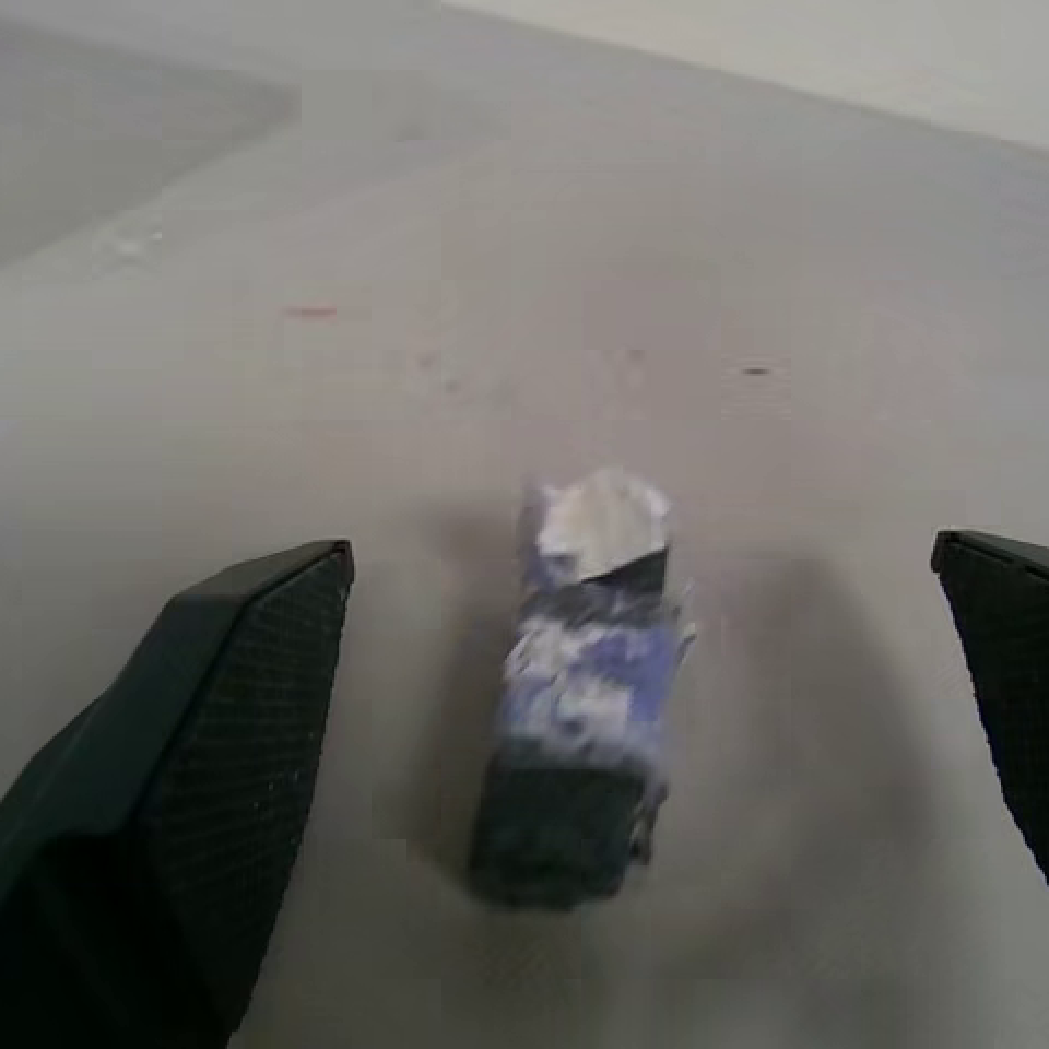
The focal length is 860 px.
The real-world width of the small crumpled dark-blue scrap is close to 0.016 m.
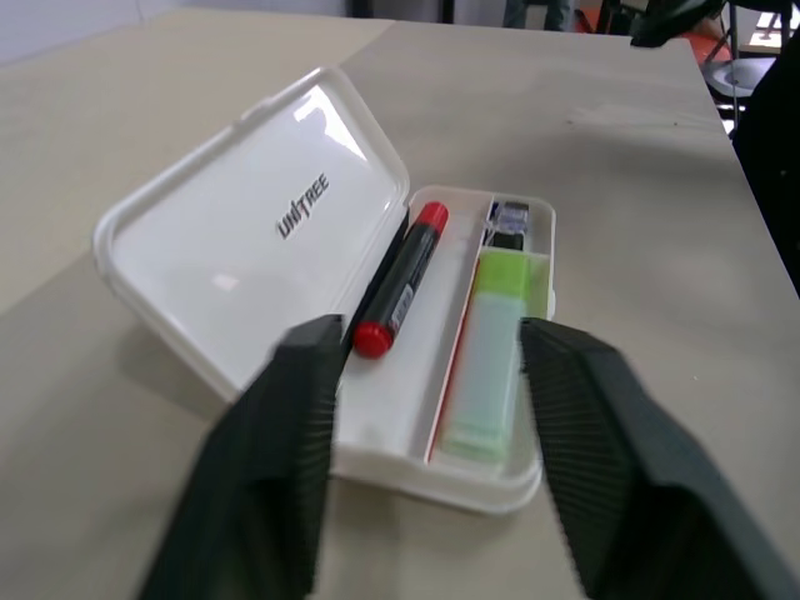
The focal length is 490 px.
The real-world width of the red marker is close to 0.017 m.
